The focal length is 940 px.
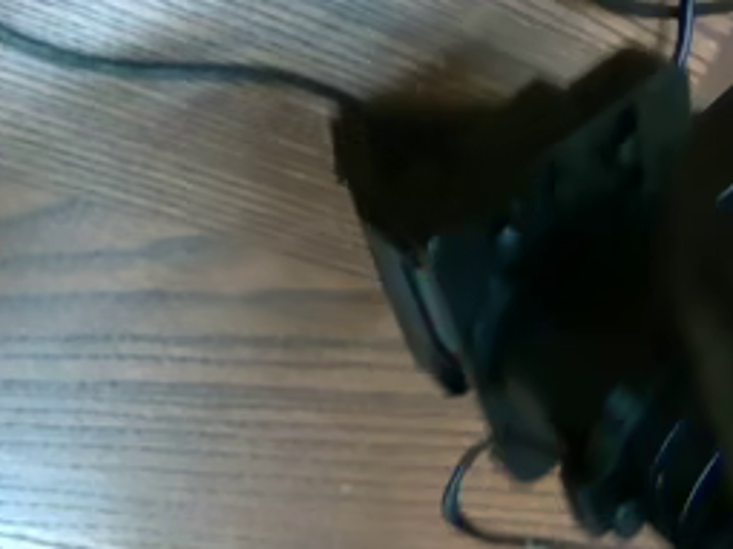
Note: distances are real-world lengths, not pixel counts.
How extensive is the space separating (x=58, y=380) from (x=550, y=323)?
0.585ft

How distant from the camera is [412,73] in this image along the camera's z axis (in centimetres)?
33.1

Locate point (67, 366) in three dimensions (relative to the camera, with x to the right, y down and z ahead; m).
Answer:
(-0.102, 0.031, 0.307)

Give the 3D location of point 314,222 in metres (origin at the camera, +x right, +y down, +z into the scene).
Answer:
(-0.019, -0.018, 0.331)

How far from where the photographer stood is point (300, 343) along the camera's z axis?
1.121 feet

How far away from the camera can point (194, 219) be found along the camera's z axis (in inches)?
12.28

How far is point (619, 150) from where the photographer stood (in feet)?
0.666

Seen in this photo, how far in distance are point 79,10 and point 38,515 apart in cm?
17.5

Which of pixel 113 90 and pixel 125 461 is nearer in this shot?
pixel 113 90

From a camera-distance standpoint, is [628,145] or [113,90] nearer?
[628,145]

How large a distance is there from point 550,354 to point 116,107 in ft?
0.537

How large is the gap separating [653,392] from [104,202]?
0.607 feet

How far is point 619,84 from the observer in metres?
0.200

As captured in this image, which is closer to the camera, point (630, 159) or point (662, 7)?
point (630, 159)

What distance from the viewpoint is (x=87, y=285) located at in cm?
30.2

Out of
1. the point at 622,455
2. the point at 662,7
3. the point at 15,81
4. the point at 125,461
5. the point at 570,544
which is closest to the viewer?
the point at 622,455

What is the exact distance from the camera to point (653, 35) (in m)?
0.369

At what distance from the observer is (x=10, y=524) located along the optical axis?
12.33 inches

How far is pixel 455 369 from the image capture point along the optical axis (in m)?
0.225

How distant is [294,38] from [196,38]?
33 millimetres

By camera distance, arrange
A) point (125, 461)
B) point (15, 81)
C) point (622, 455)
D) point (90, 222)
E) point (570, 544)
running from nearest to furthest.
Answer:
1. point (622, 455)
2. point (15, 81)
3. point (90, 222)
4. point (125, 461)
5. point (570, 544)

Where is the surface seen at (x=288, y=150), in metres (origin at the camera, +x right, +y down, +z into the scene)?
(-0.027, -0.042, 0.320)

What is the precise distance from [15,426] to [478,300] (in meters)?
0.180
